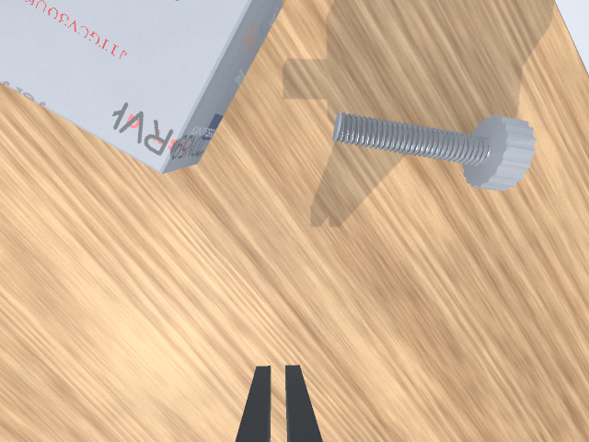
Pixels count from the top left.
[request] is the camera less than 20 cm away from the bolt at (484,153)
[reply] Yep.
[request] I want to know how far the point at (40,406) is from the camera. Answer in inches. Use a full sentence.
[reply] The estimated depth of the point at (40,406) from the camera is 6.9 in.
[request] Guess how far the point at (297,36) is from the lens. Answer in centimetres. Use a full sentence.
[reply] From the lens, the point at (297,36) is about 14.0 cm away.
